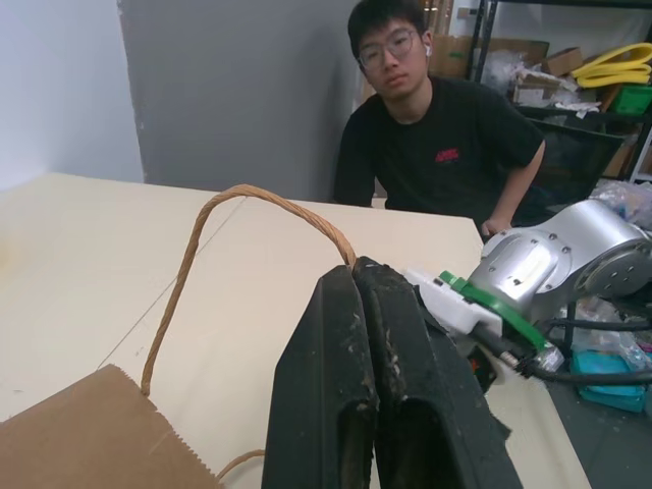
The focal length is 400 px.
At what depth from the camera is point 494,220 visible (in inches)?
41.03

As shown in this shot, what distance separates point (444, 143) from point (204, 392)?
0.84 m

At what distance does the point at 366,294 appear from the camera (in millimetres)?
79

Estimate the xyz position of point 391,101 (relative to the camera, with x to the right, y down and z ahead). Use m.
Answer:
(0.146, -0.329, 0.927)

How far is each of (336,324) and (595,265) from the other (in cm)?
24.7

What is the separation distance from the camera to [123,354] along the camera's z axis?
364mm

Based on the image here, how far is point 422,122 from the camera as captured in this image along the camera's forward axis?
38.05 inches

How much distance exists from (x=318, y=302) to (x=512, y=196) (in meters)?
1.06

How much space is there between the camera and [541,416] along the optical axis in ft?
1.10

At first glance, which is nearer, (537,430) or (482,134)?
(537,430)

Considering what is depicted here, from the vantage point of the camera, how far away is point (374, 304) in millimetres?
75

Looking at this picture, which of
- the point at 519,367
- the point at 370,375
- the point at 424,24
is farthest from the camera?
the point at 424,24

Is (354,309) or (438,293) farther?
(438,293)

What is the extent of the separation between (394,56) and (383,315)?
0.91 meters

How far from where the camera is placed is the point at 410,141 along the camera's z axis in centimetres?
98.1

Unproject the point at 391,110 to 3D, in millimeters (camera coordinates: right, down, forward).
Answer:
(151, -317, 954)

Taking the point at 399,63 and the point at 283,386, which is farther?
the point at 399,63

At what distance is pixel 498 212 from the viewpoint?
104.0 cm

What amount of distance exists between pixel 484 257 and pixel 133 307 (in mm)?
350

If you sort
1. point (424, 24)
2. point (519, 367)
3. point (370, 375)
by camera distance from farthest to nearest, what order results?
1. point (424, 24)
2. point (519, 367)
3. point (370, 375)

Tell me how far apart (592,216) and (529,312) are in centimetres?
8.3

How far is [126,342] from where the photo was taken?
0.38 meters

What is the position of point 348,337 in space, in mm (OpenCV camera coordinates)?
(3, 15, 65)
